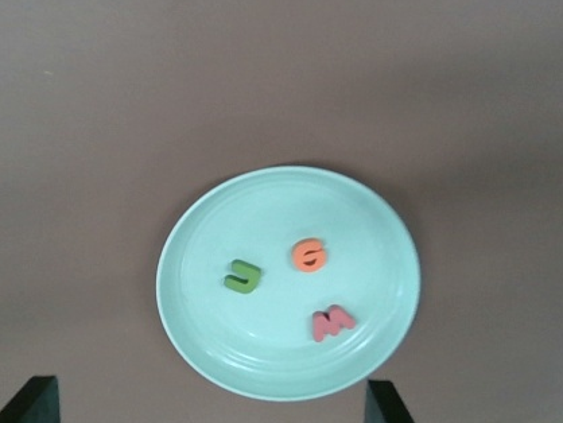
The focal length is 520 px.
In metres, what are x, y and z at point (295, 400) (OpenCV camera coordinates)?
(0.011, 0.154, 0.428)

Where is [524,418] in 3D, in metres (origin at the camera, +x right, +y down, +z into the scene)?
(0.213, 0.182, 0.472)

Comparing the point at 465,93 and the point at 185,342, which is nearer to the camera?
the point at 465,93

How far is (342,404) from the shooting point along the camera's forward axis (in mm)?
462

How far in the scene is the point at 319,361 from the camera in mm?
435

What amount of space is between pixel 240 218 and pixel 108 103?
127 mm

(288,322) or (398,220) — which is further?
(288,322)

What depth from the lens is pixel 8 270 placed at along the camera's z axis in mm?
407

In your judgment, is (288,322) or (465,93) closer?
(465,93)

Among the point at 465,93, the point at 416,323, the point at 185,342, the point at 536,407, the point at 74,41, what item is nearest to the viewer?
the point at 74,41

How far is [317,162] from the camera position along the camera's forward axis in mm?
386

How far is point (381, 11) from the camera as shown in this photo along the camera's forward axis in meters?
0.35

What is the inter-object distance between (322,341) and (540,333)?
181 millimetres

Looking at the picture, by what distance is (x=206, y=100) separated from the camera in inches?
14.47

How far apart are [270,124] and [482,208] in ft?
0.57

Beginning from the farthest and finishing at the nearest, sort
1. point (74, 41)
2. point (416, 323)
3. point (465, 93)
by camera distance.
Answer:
point (416, 323), point (465, 93), point (74, 41)

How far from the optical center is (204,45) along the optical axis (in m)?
0.35

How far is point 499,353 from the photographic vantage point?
17.64 inches

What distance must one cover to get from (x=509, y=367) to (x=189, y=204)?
0.30 meters

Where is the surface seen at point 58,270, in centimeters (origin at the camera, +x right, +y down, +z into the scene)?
(-17.9, 4.7, 40.8)

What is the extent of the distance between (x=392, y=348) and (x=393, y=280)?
0.05 m

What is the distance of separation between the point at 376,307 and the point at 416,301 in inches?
1.33

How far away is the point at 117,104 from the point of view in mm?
366
